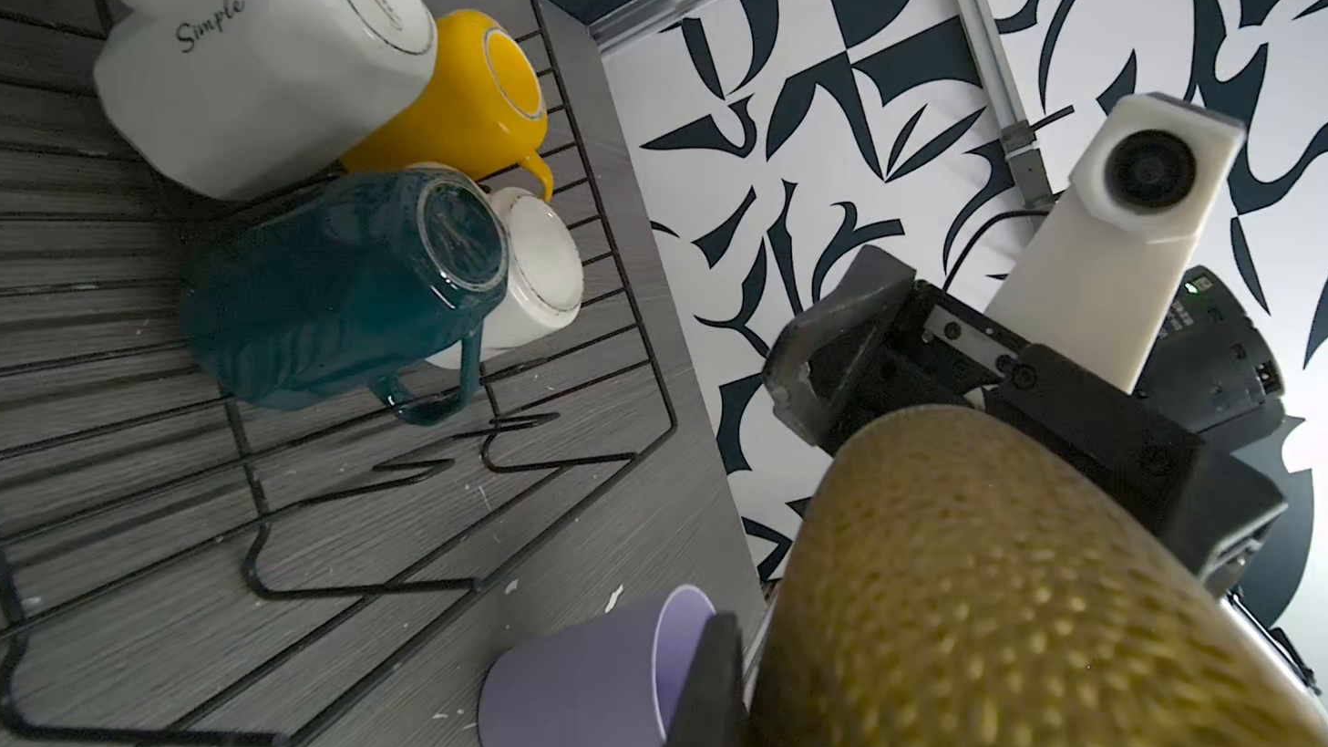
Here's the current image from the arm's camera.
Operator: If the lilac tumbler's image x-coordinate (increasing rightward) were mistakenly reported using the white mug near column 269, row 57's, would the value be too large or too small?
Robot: too small
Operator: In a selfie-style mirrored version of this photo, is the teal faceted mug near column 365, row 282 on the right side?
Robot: yes
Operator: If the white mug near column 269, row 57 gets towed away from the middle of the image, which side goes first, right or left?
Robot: left
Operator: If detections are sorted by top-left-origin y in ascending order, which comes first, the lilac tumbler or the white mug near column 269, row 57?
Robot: the white mug
